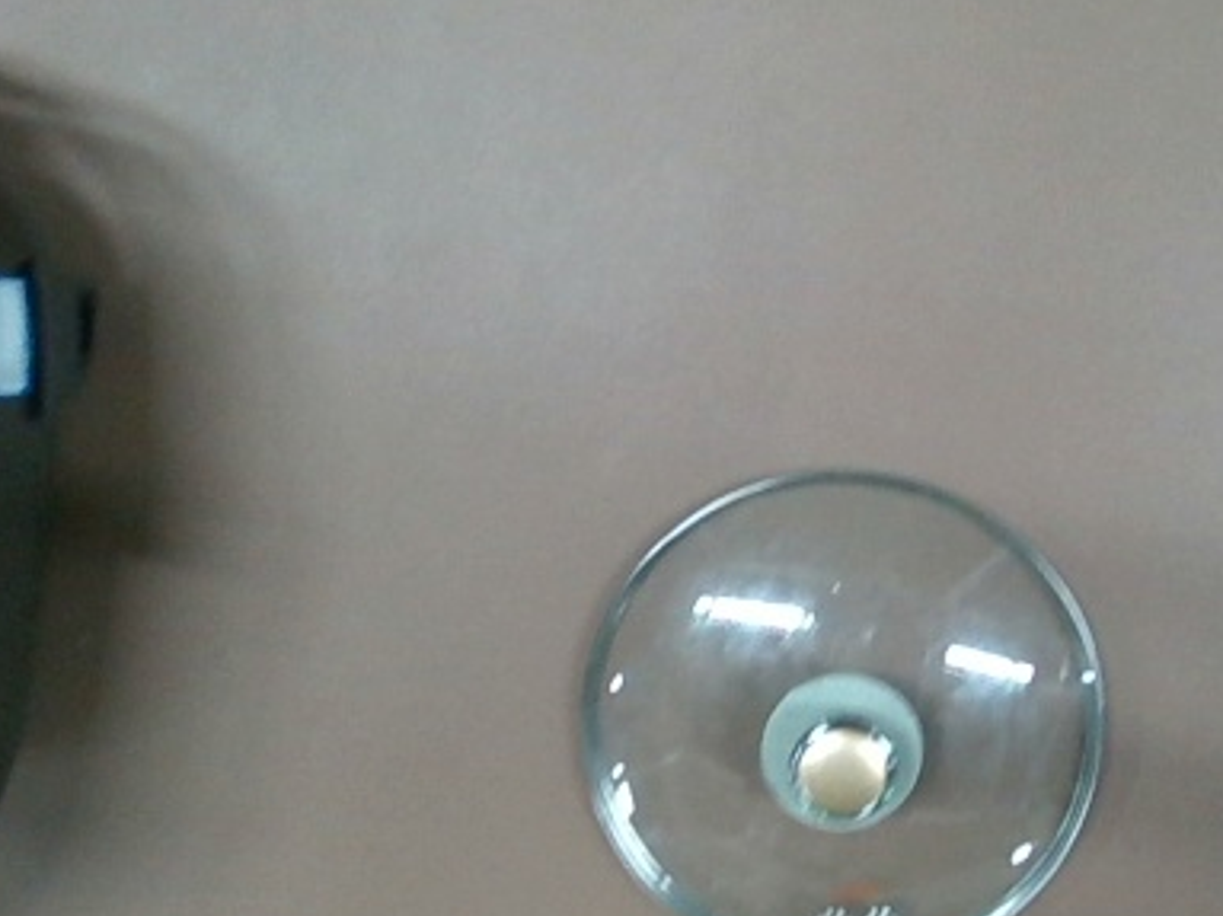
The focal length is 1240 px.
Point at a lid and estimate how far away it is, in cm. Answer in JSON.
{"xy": [844, 684], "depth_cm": 54.7}
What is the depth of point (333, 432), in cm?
56.4
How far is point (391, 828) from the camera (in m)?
0.593
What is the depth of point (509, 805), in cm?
58.9
